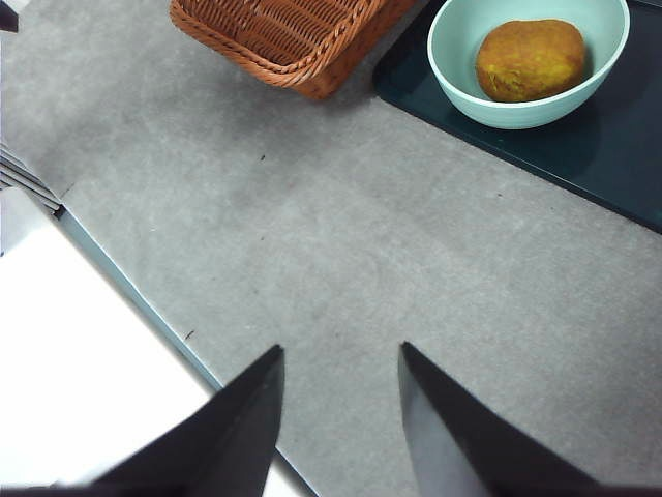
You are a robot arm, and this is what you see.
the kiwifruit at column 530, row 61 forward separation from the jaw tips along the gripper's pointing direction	220 millimetres
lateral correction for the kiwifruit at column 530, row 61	Right
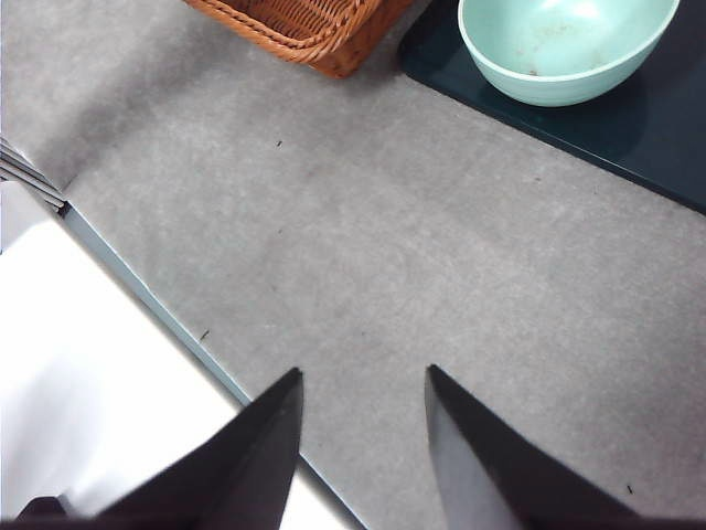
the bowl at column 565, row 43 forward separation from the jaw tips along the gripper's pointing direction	265 millimetres
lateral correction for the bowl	Right
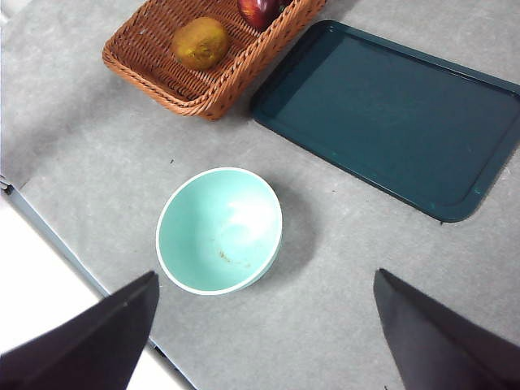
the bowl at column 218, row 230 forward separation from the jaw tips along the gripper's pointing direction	245 millimetres
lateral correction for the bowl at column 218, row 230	Left
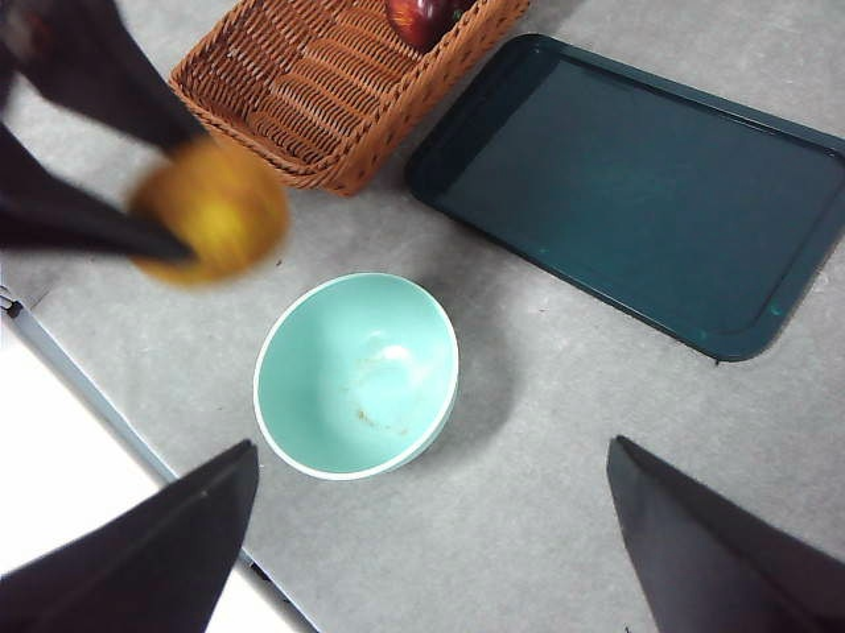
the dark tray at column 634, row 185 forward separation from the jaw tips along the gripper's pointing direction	292 millimetres
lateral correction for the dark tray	Right
